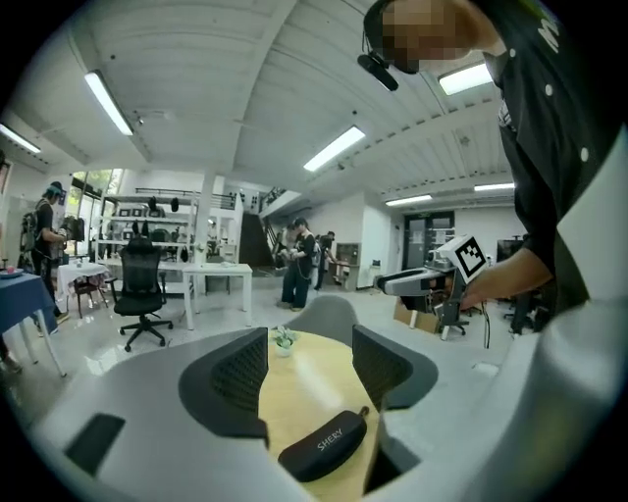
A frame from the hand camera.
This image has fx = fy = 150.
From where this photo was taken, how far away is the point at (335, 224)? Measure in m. 4.85 m.
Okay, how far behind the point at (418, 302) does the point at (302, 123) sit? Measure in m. 1.62 m.
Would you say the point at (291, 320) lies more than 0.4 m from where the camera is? Yes.
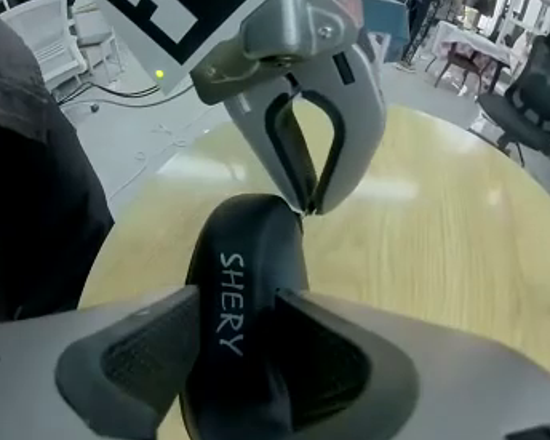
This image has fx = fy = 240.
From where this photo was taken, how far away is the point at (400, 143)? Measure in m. 0.30 m.
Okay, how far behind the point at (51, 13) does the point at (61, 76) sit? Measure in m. 0.29 m.
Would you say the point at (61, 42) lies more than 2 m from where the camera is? No.
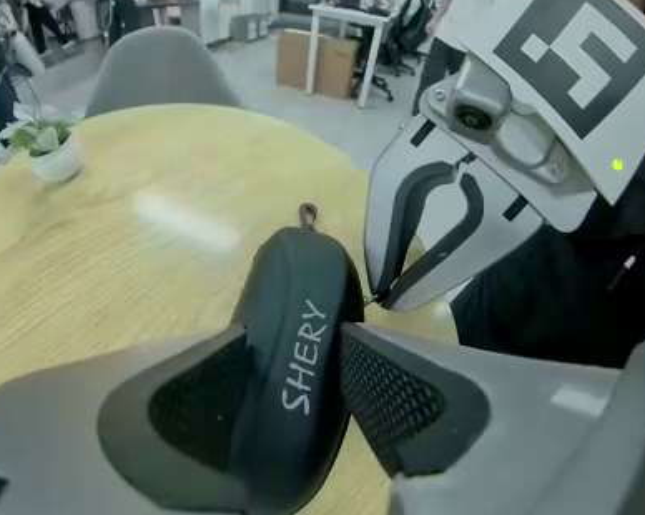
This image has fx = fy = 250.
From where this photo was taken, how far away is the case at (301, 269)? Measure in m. 0.13 m.
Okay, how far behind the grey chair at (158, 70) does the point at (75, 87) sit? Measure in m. 1.23 m.
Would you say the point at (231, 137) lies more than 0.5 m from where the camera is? No.
